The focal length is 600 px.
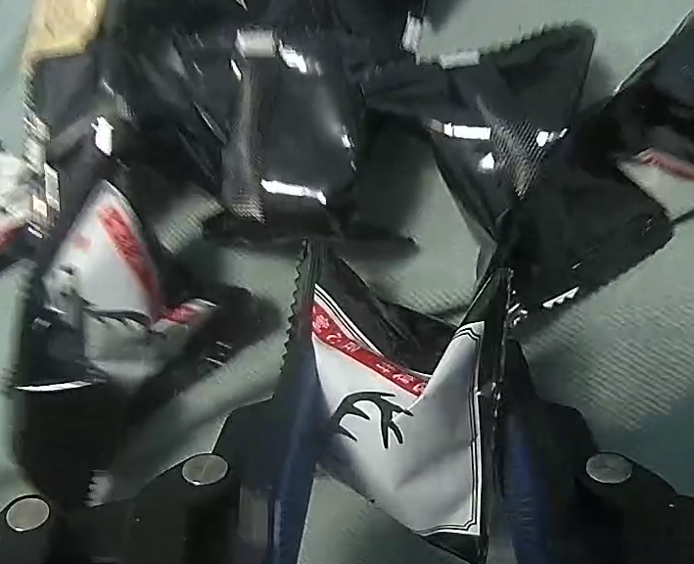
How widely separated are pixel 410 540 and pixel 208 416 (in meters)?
0.060

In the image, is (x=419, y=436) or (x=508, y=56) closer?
(x=419, y=436)

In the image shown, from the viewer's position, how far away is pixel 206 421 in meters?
0.153

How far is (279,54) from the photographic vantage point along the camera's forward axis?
0.133 metres

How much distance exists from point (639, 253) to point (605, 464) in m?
0.063

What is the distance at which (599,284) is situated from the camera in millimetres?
128

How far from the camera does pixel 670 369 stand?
0.405 ft

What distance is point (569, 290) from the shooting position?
0.416 ft

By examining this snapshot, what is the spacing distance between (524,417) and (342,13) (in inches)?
4.04

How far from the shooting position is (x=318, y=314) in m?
0.116

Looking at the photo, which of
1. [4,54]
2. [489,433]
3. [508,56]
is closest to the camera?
[489,433]

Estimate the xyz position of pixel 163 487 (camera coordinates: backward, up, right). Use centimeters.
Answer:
(-8.1, -3.0, -2.6)

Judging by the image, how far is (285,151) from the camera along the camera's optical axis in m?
0.131

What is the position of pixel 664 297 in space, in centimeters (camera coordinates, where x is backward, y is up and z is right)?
(-12.7, -0.5, 7.3)

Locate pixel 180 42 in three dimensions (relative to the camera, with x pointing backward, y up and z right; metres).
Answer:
(-0.144, 0.060, -0.044)

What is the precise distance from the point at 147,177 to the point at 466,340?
9.1 cm

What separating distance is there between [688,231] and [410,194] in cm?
6.9

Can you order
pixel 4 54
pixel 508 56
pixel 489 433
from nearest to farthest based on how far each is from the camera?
pixel 489 433
pixel 508 56
pixel 4 54

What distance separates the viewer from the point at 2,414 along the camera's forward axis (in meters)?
0.179

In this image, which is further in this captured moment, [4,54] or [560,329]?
[4,54]

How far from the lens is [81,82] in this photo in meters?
0.150

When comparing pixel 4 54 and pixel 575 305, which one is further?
pixel 4 54

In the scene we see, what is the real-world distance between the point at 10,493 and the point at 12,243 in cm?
8.4
